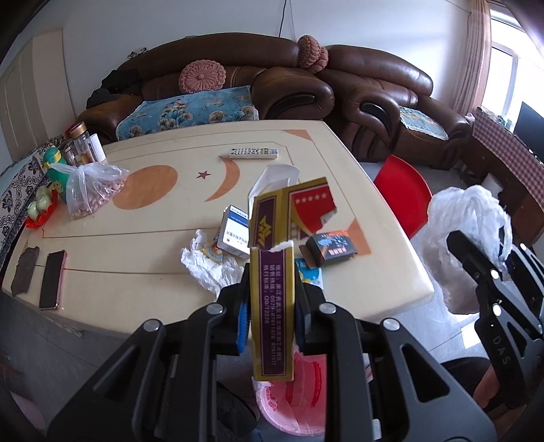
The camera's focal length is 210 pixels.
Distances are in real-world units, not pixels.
**What's the length of the vector from the spot at 156,152 to the spot at 280,146?**
437 millimeters

**What's the length of the vector from the spot at 405,95 to the spot at 179,208?**
2215 millimeters

**What's the length of the vector from the spot at 252,177 to the spot at 107,119?**
1300 millimeters

**Work out how far the spot at 156,152 is from the camera's viewpoint.**
633 millimeters

**Which object has the greater depth, the spot at 107,119 or the spot at 280,146?**
the spot at 107,119

**Along the viewing direction, how far away is the spot at 399,243?**
397 millimeters

